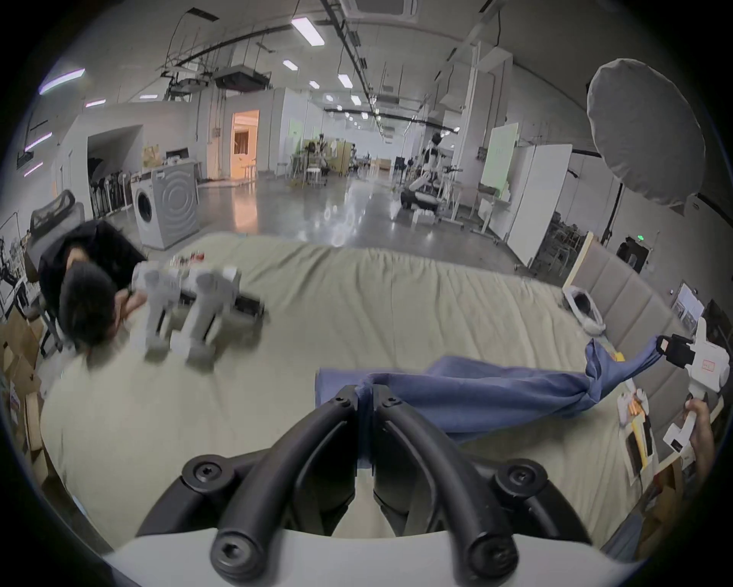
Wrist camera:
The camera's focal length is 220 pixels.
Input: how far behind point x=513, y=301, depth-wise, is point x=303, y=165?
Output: 438 cm
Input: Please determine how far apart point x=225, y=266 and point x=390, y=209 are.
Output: 349 cm
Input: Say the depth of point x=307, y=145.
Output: 474 cm
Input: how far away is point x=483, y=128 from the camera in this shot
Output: 379 cm
